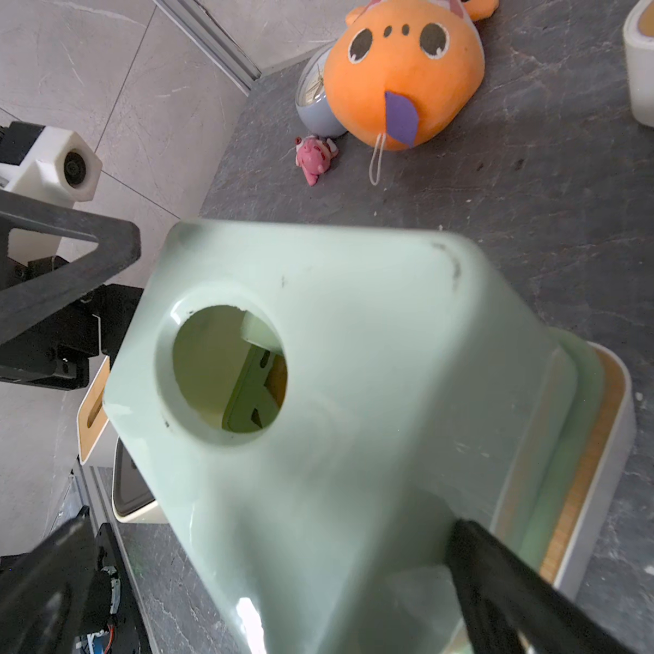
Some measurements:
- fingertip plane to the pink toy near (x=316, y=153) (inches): 15.2
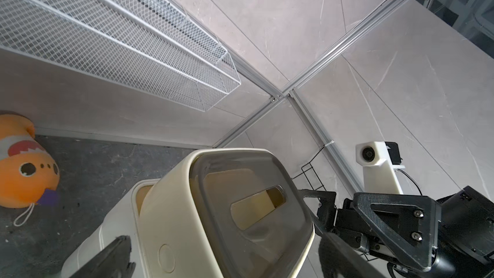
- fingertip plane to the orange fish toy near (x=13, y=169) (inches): 8.2
